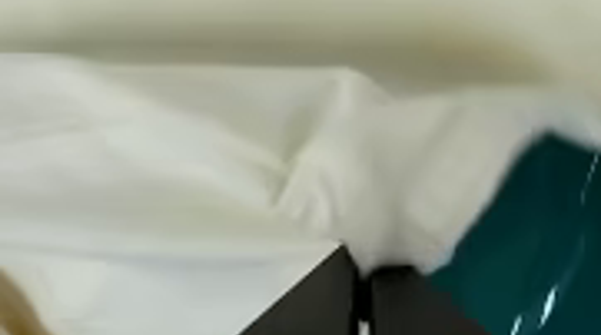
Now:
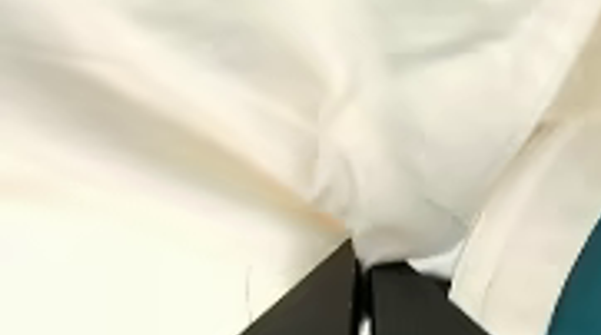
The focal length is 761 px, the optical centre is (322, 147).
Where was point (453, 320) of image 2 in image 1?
on the gripper
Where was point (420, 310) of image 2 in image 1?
on the gripper
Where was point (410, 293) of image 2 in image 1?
on the gripper
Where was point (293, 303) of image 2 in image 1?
on the gripper
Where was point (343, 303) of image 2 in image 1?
on the gripper
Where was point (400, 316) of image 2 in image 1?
on the gripper
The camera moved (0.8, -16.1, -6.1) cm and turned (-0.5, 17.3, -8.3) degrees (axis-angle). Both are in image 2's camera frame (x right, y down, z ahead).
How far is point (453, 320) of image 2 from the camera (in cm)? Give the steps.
Match in image 1: it moves with the camera, so can't triangulate
Depth ≈ 12.5 cm
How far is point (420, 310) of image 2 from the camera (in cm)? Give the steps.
Match in image 1: it moves with the camera, so can't triangulate
Depth ≈ 12.9 cm
